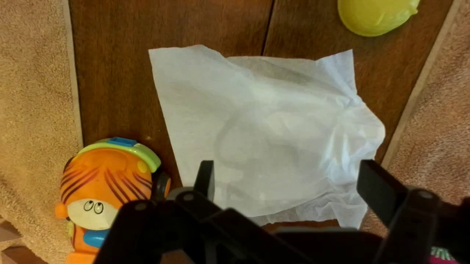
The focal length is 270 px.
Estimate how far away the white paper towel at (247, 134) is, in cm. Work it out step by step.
Physical size ≈ 19.9 cm
Edges: (168, 132), (382, 139)
Size in the image = √((382 - 168)² + (139 - 132)²) = 214 px
Distance from the camera = focal length × physical size / size in the image = 270 × 19.9 / 214 = 25.1 cm
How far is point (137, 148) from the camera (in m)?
0.254
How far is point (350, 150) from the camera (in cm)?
24.3
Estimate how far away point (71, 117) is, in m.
0.264
